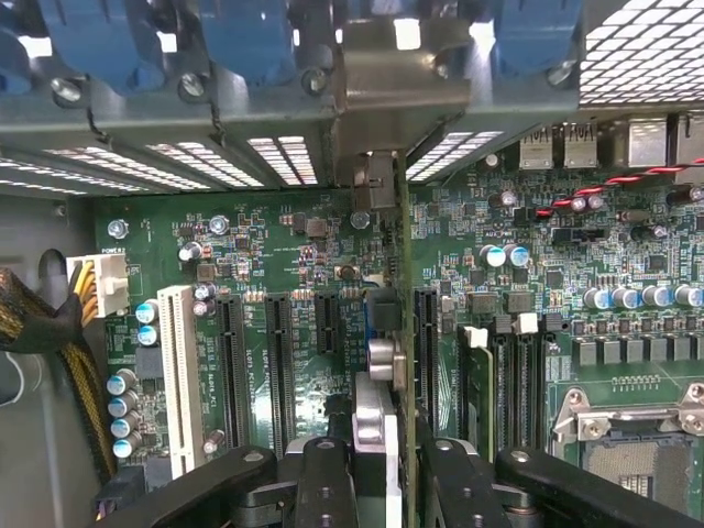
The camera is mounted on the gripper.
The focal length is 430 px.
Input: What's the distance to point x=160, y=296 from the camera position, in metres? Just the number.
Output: 0.168
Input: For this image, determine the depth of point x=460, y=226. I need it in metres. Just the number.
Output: 0.185
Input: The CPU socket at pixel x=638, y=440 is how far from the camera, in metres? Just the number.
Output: 0.192
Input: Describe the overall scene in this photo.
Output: The photo looks into an open computer case with a green circuit board full of slots, capacitors and connectors. A metal frame with blue parts runs along the top, and a card stands upright near the middle. Black gripper fingers reach in from the bottom edge.
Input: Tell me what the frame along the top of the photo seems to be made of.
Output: It seems to be made of metal.
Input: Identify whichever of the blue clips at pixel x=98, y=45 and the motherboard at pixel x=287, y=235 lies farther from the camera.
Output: motherboard
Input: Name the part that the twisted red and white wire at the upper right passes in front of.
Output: The wire is red and black, not red and white; it passes over the green circuit board.
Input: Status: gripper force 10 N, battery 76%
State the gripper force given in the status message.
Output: The gripper force is 10 N.
